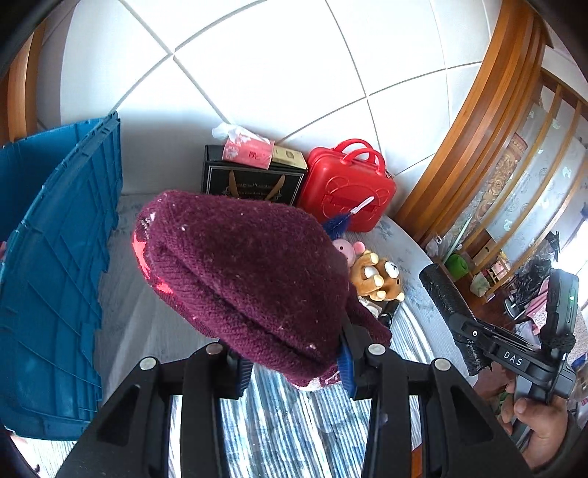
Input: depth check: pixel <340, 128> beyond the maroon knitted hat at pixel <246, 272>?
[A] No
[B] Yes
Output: B
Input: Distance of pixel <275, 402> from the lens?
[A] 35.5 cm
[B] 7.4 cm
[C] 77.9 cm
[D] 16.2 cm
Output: A
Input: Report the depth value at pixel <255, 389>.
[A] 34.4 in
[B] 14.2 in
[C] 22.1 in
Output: B
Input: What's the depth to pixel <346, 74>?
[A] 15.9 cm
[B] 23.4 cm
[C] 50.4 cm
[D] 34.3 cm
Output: C
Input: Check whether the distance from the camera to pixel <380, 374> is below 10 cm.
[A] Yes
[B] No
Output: A
